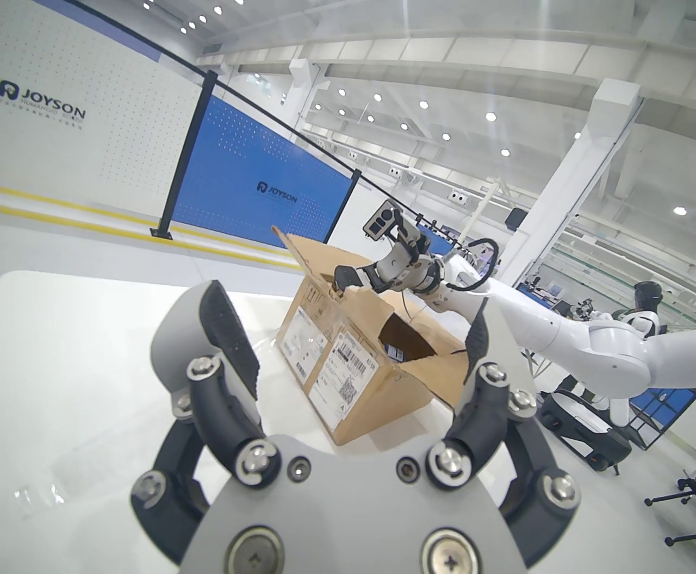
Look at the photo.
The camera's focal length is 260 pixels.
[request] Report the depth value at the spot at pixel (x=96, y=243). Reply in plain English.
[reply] The depth is 1.48 m.
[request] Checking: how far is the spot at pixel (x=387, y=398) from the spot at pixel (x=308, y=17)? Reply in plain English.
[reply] I get 8.21 m.
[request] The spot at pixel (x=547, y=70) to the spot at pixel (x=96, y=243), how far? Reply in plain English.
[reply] Somewhere around 7.51 m.
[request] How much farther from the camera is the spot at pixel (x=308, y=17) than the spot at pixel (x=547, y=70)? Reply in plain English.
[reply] My estimate is 0.79 m.
